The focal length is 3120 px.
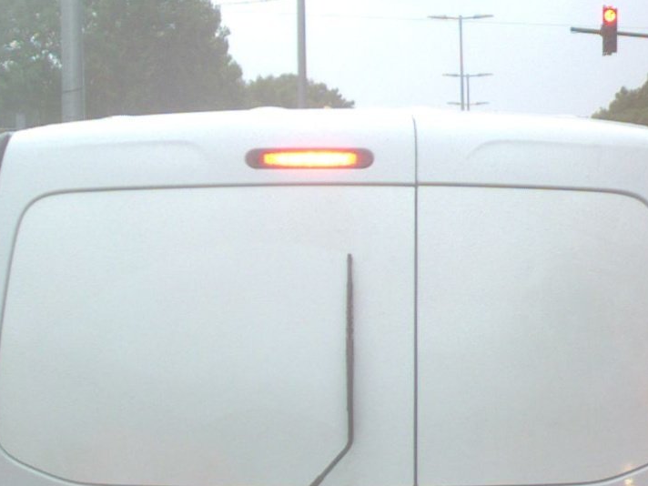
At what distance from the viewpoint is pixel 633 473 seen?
221 inches

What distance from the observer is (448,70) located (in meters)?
5.64

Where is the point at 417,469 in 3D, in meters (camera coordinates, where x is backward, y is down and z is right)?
(-5.56, 0.40, 0.17)

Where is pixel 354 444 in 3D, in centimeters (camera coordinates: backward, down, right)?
(-560, 36, 5)

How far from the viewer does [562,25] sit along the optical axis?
562 centimetres

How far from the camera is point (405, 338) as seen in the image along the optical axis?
5.62 meters

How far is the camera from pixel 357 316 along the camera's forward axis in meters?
5.65

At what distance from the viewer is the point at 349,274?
5628 mm

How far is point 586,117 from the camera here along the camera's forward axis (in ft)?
18.5

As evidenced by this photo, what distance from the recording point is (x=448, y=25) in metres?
5.64

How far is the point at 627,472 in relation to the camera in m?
5.60
